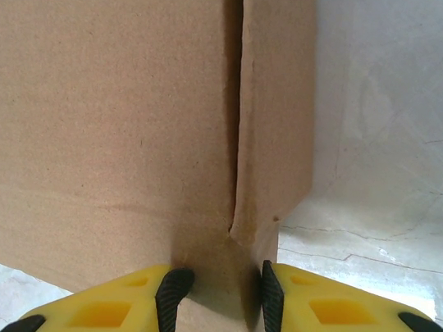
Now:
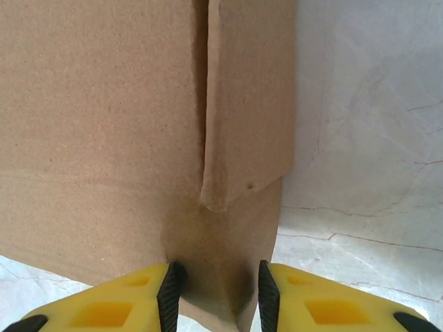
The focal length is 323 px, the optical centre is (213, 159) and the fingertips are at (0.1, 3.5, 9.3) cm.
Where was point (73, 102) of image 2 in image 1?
[105, 134]
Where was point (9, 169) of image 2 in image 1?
[40, 190]
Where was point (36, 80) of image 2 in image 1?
[68, 111]
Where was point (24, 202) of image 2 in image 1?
[50, 222]
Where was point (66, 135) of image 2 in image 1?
[98, 164]
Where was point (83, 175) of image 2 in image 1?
[114, 201]
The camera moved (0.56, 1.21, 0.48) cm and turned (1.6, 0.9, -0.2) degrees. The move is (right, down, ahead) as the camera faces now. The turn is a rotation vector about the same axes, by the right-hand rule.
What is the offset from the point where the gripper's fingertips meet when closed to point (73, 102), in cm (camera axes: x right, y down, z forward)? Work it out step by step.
Match in image 1: (105, 134)
Lens distortion: small
With the camera's turn undone = (105, 134) rotated by (-1.6, -0.9, 0.2) degrees = (100, 143)
Disparity in y = 143 - 102 = 41 px
Pixels from centre = 143 - 159 = -16 px
Depth = (focal length · move down - pixels from centre · move ahead) / disparity = (323 · 1.21 - (-16) · 0.48) / 41 = (390.83 - (-7.68)) / 41 = 398.51 / 41 = 9.7 cm
Right of the camera = (x - centre x) · depth / focal length = (73 - 213) · 9.7 / 323 = -4.2 cm
Down from the camera = (y - centre y) · depth / focal length = (102 - 159) · 9.7 / 323 = -1.7 cm
From the fingertips = (right, down, depth) - fingertips = (-4.2, -1.7, 9.7) - (0.1, 3.5, 9.3) = (-4.3, -5.2, 0.4) cm
If I closed now, would that point be between the fingertips? no
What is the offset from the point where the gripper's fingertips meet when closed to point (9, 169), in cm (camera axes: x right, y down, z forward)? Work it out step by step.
Match in image 1: (40, 190)
Lens distortion: small
With the camera's turn undone = (40, 190) rotated by (-1.6, -0.9, 0.2) degrees = (33, 199)
Disparity in y = 199 - 169 = 30 px
Pixels from centre = 199 - 159 = 40 px
Depth = (focal length · move down - pixels from centre · move ahead) / disparity = (323 · 1.21 - 40 · 0.48) / 30 = (390.83 - 19.2) / 30 = 371.63 / 30 = 12.4 cm
Right of the camera = (x - centre x) · depth / focal length = (9 - 213) · 12.4 / 323 = -7.8 cm
Down from the camera = (y - centre y) · depth / focal length = (169 - 159) · 12.4 / 323 = 0.4 cm
From the fingertips = (right, down, depth) - fingertips = (-7.8, 0.4, 12.4) - (0.1, 3.5, 9.3) = (-7.9, -3.1, 3.1) cm
If I closed now, would that point be between the fingertips? no
